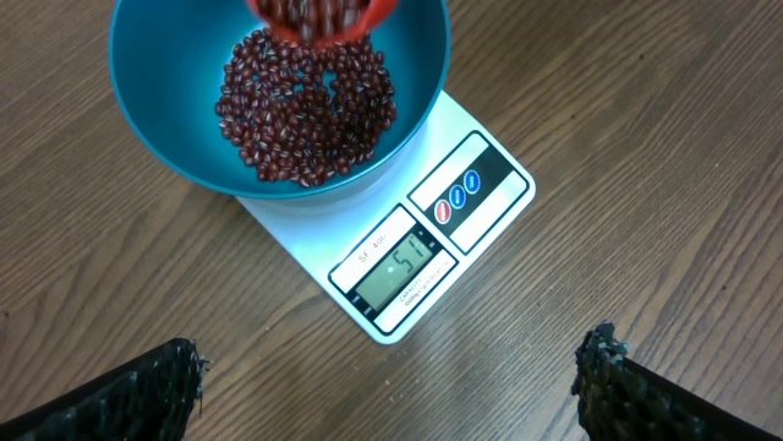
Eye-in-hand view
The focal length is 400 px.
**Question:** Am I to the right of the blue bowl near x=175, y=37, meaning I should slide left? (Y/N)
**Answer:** Y

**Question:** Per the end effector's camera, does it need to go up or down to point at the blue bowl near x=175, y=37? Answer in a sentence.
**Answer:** Camera frame says up.

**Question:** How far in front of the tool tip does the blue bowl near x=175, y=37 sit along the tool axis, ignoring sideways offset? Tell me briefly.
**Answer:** Roughly 0.182 m.

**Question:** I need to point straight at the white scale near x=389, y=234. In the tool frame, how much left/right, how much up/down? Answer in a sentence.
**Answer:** The gripper should go 0.002 m left and 0.050 m down.

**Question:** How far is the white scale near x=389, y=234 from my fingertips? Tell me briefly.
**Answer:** roughly 0.166 m

